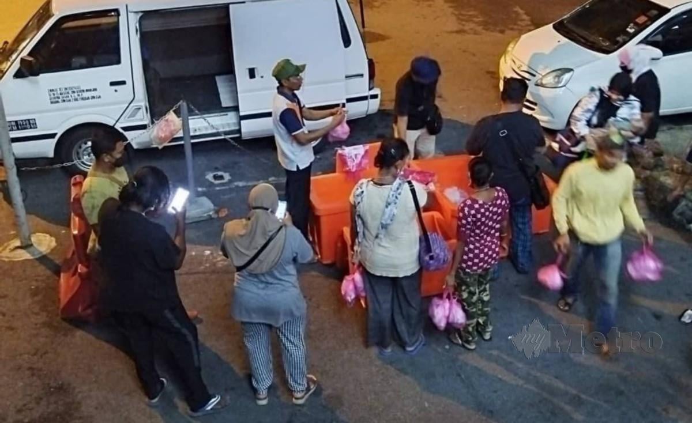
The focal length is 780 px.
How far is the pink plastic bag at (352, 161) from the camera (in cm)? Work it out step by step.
Edge pixels: (355, 145), (355, 178)
Physical size ≈ 29.6 cm
Size in pixels = 178 − 145 = 33 px
Depth = focal length × physical size ÷ size in pixels = 780 × 29.6 ÷ 33 = 699.6 cm
